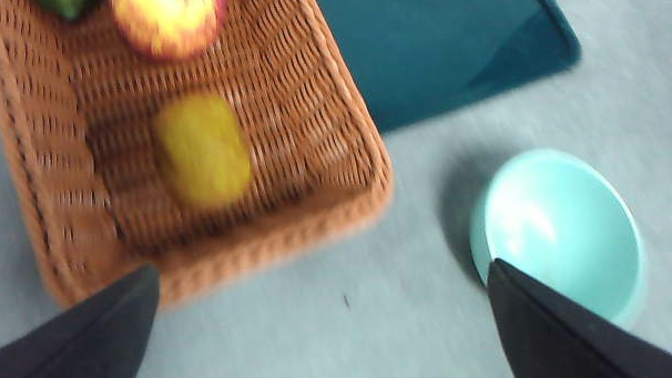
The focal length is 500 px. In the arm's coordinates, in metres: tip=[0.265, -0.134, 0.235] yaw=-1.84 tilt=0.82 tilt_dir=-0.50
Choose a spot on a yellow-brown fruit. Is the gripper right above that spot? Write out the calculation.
Yellow-brown fruit: pixel (203, 151)
Where the gripper would land: (247, 346)
Error right in the image ~ -0.038 m
Error up in the image ~ 0.099 m
Image right, in the arm's axes = (cos(yaw), sin(yaw)) = (cos(-1.84), sin(-1.84)) = (-0.266, -0.964)
Image up, in the arm's axes = (-sin(yaw), cos(yaw)) = (0.964, -0.266)
Move = error right * image right + error up * image up = -0.038 * (-0.266, -0.964) + 0.099 * (0.964, -0.266) = (0.106, 0.010) m
Target = tip + move = (0.265, -0.134) + (0.106, 0.010) = (0.371, -0.124) m
Distance to move = sqrt(0.106**2 + 0.010**2) = 0.106 m
Lined up (within 0.02 m)? 0.106 >= 0.02, so no
